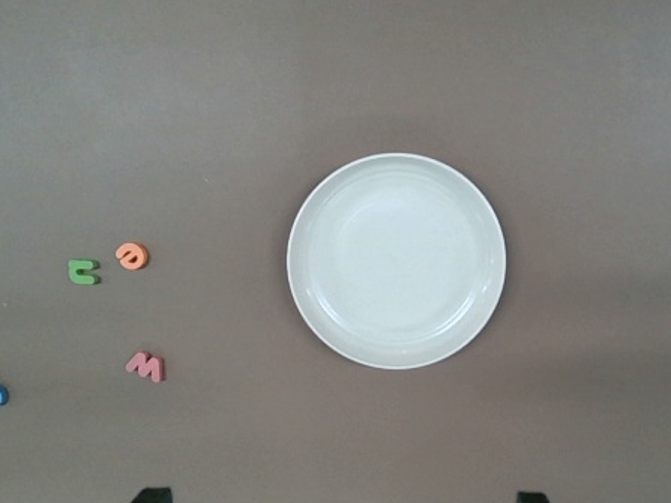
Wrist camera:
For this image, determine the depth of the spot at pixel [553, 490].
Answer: roughly 0.562m
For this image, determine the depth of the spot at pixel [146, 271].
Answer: roughly 0.577m
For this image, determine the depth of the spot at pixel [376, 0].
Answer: roughly 0.518m
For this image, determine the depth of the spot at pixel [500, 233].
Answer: roughly 0.512m
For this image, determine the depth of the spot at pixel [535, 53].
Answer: roughly 0.508m
